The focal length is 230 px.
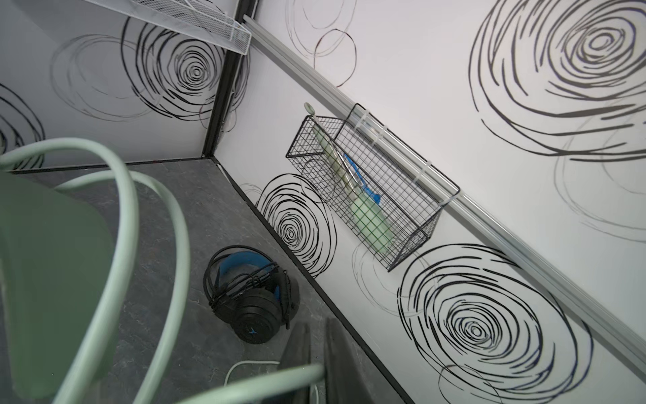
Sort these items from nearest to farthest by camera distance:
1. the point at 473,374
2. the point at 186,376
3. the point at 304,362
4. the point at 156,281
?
the point at 304,362 < the point at 186,376 < the point at 156,281 < the point at 473,374

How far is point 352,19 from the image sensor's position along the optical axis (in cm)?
49.0

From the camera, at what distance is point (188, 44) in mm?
589

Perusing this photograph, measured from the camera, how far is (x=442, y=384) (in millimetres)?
529

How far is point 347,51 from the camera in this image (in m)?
0.51

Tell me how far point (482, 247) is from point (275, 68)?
2.140 feet

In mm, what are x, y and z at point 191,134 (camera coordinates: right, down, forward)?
(-419, -212, 764)

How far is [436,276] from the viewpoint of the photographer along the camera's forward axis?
499 millimetres

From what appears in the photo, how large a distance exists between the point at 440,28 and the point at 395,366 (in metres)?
0.72

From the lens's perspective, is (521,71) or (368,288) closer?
(521,71)

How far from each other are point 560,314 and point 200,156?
1.03 metres

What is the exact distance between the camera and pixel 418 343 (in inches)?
21.53

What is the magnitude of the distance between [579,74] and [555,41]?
56mm

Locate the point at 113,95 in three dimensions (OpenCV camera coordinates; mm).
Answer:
(-491, -241, 548)

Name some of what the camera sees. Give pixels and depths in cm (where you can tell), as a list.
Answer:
- black headphones (251, 300): 43.2 cm
- pale cable (259, 362)

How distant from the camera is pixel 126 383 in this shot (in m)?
0.34

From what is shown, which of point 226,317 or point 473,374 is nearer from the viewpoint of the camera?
point 226,317

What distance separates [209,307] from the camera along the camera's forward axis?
1.555ft
